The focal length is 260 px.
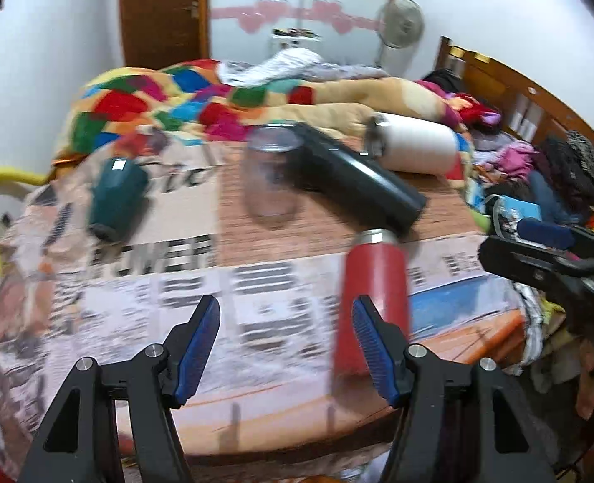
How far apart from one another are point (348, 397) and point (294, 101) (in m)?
0.740

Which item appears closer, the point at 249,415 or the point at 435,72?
the point at 249,415

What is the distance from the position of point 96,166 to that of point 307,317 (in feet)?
1.892

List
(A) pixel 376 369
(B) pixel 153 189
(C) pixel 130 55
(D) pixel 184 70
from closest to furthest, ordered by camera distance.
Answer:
(A) pixel 376 369 → (B) pixel 153 189 → (D) pixel 184 70 → (C) pixel 130 55

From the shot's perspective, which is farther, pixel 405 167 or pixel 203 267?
pixel 405 167

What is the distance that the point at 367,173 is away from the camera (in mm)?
261

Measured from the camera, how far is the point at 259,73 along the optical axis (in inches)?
31.38

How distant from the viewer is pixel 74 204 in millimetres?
415

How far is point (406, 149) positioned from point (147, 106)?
2.197ft

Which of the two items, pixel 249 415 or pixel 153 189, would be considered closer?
pixel 249 415

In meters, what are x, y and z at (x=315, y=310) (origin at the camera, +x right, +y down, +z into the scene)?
(0.017, 0.062, 0.226)

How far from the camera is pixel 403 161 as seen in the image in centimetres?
32.2

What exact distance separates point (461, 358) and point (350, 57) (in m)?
2.320

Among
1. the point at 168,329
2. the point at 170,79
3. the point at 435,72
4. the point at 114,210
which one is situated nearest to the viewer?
the point at 168,329

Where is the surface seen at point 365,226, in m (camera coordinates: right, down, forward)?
(0.079, -0.017, 0.287)

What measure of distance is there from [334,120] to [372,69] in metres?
0.341

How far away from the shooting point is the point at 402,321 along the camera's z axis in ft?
0.558

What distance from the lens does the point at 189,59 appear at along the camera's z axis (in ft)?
6.388

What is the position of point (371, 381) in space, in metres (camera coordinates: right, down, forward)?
(0.064, 0.119, 0.190)

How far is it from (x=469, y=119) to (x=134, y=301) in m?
1.208

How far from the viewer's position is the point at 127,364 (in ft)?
0.211

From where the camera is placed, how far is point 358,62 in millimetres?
1797

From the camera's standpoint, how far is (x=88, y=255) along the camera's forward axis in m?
0.236
